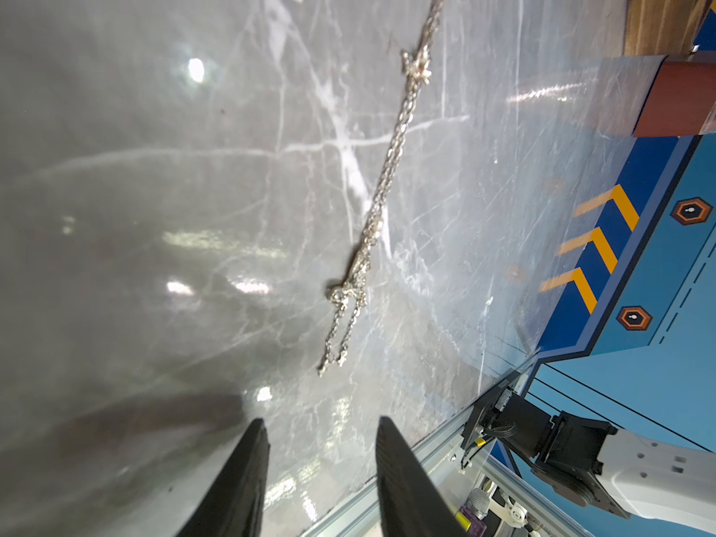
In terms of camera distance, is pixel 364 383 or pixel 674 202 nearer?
pixel 364 383

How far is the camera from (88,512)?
0.065 meters

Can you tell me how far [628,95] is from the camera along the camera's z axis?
367 millimetres

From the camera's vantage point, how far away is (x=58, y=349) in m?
0.049

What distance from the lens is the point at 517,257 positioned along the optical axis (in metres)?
0.274

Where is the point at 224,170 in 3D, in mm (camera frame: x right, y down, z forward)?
(-29, -20, 61)

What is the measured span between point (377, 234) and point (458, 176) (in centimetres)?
5.6

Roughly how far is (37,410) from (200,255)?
0.040 meters

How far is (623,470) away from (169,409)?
17.40 inches

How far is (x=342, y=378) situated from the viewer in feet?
0.427

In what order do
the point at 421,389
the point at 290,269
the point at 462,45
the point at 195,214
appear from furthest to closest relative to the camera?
the point at 421,389 > the point at 462,45 > the point at 290,269 > the point at 195,214

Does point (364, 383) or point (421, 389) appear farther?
point (421, 389)

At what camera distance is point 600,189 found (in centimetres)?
47.9

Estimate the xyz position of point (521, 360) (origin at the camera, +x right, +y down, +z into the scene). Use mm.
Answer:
(274, 146, 553)

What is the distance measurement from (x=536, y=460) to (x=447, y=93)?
447 millimetres

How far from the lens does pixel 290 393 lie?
0.348 ft

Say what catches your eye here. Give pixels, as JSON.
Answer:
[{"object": "necklace", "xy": [377, 200]}]

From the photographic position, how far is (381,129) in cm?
9.2
